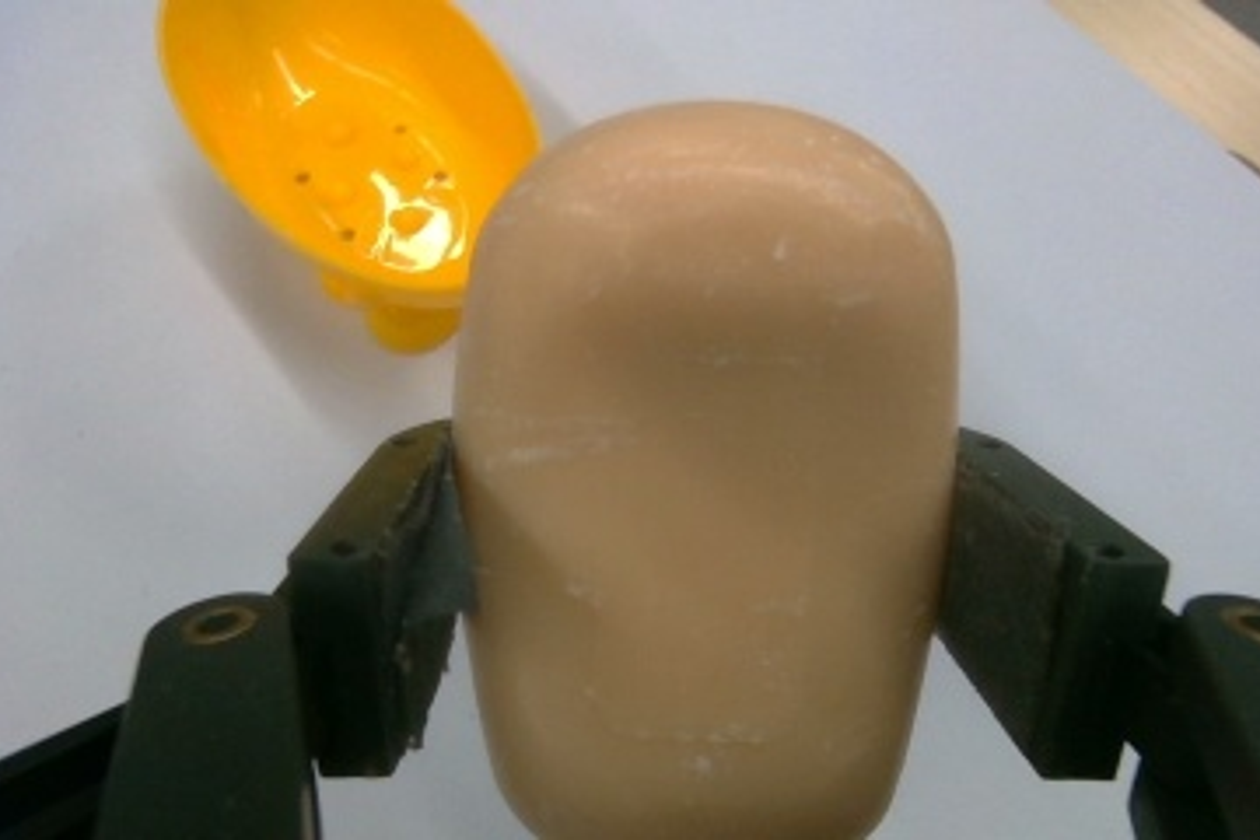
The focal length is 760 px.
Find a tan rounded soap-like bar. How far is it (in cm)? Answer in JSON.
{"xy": [705, 365], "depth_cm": 7.4}
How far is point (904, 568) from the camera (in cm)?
8.3
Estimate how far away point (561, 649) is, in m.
0.08
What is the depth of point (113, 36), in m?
0.25
